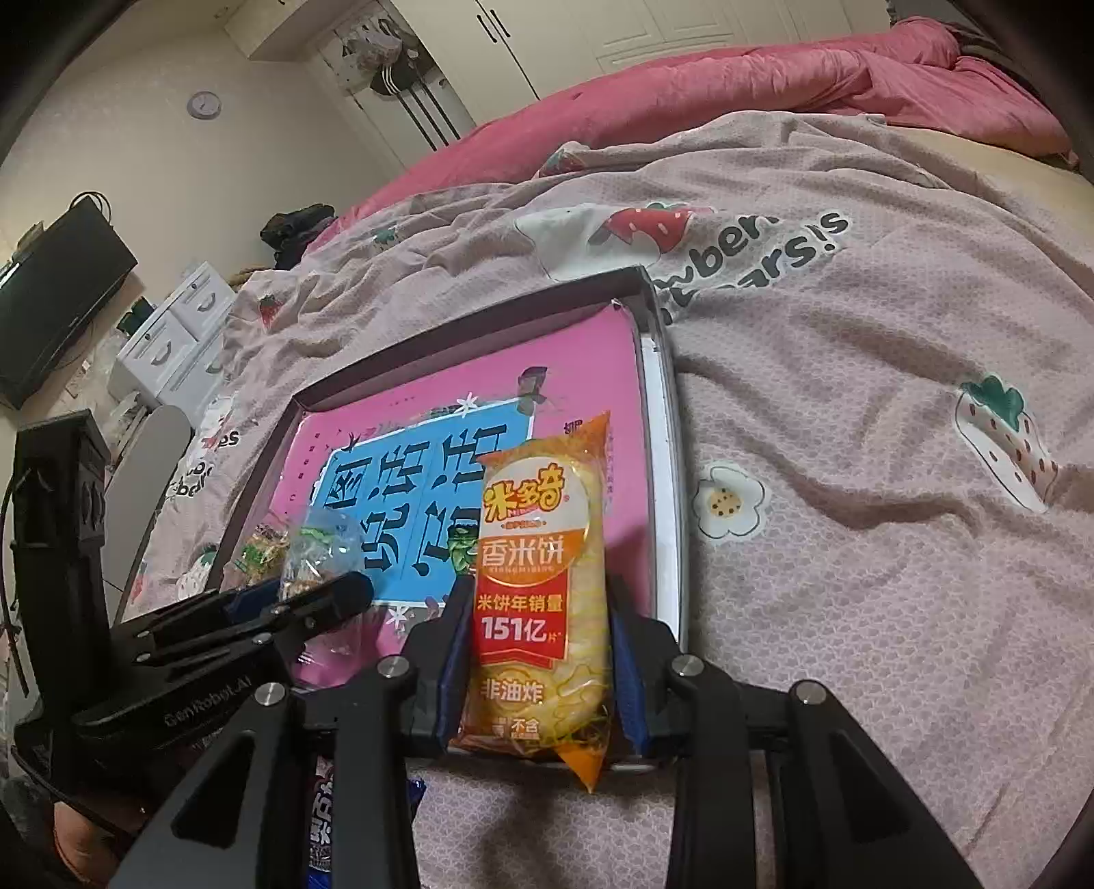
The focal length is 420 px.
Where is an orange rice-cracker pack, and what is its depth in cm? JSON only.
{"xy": [541, 674], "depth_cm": 9.1}
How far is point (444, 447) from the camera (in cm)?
22.8
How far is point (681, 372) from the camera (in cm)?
19.2
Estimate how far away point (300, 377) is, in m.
0.397
